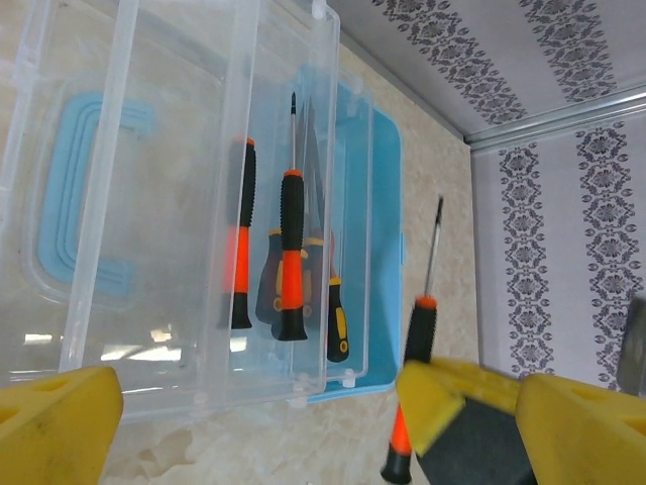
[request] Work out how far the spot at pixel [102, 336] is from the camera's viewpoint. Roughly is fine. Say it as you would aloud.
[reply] twenty-five centimetres
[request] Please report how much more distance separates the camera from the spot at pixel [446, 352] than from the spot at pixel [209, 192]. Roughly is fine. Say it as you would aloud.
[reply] twenty-nine centimetres
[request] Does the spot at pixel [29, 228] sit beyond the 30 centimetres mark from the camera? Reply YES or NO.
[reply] NO
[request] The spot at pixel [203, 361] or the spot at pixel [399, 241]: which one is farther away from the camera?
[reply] the spot at pixel [399, 241]
